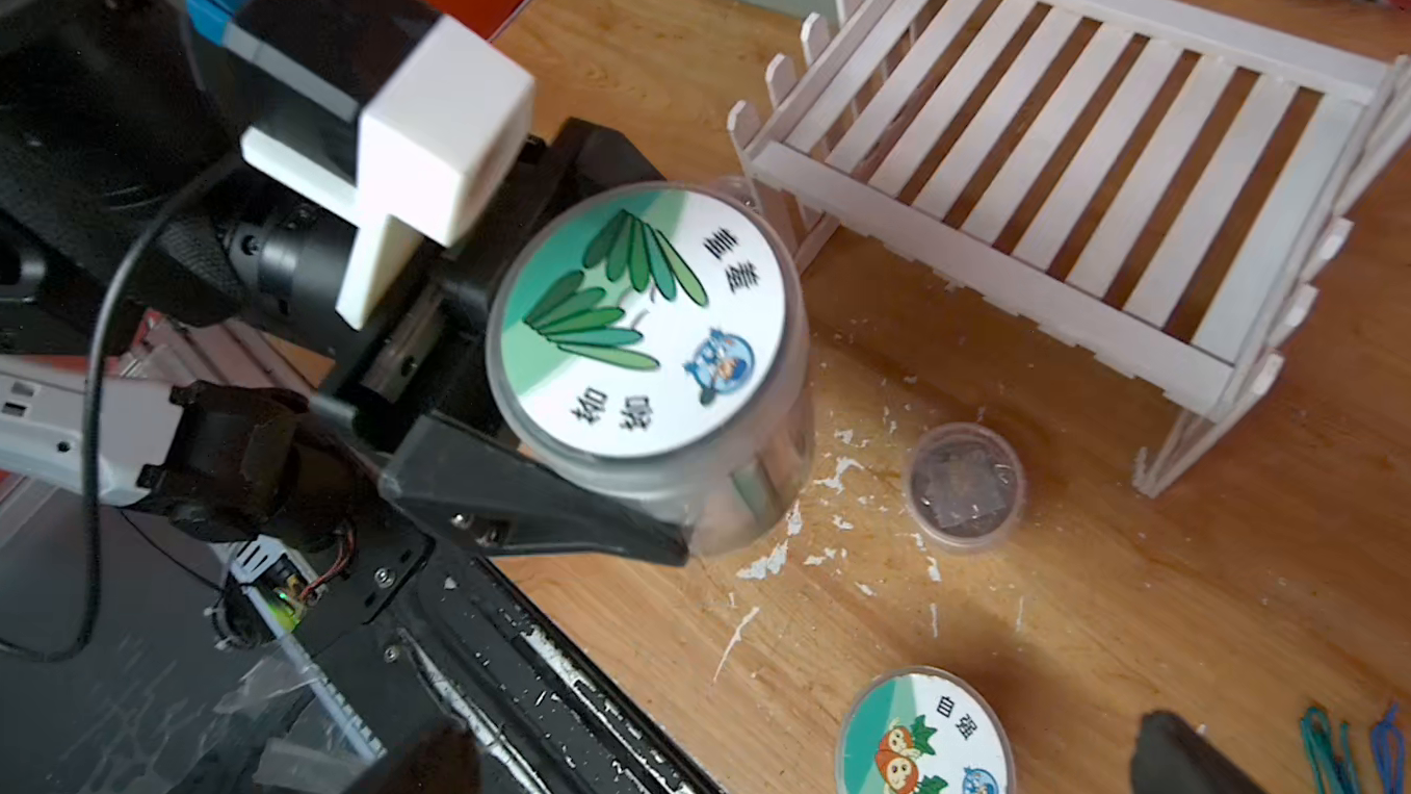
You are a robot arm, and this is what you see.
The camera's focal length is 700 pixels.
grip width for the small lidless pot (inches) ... 2.7
